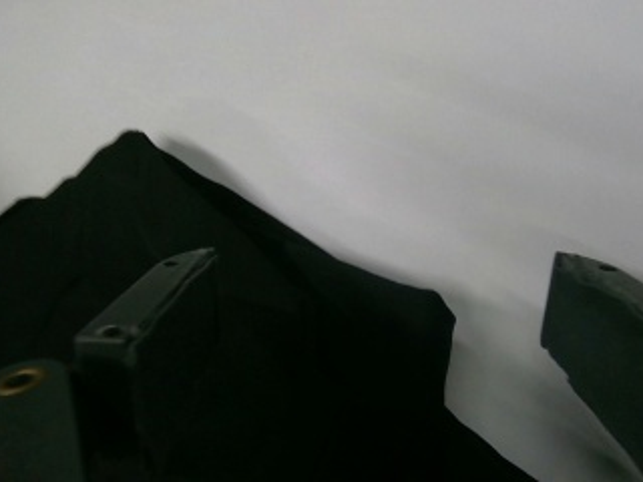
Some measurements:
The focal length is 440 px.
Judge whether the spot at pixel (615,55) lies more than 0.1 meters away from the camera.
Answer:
Yes.
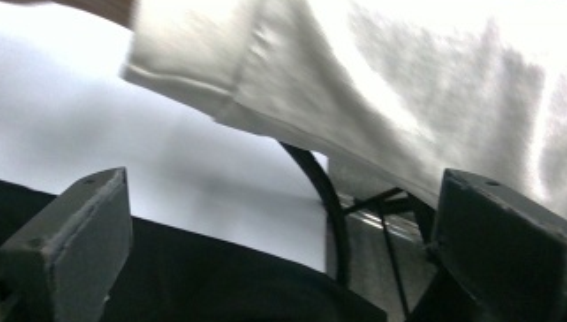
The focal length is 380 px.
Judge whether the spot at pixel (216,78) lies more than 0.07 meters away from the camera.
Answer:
Yes.
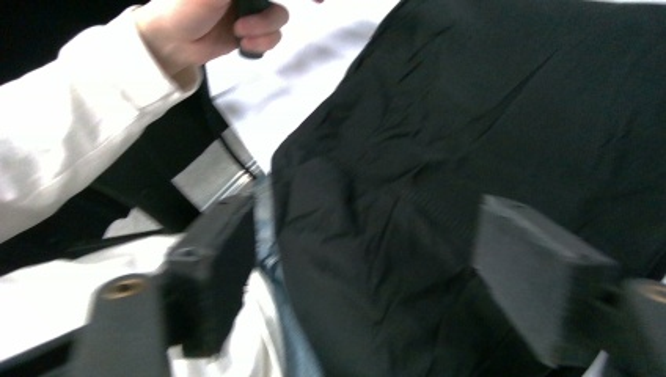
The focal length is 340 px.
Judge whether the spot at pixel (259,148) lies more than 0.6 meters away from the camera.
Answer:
No.
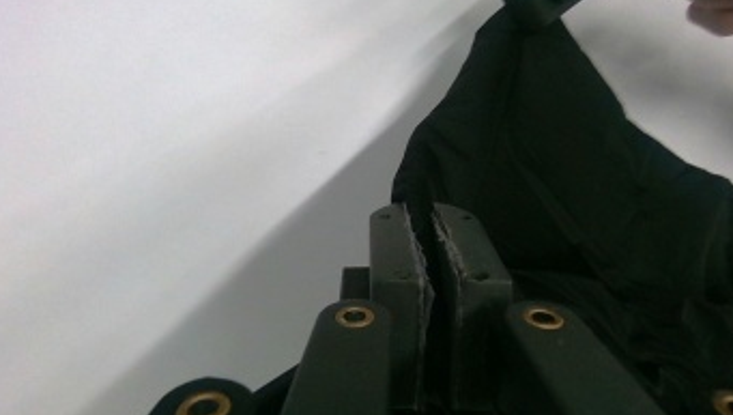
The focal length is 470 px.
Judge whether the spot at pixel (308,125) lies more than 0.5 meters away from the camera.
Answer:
No.
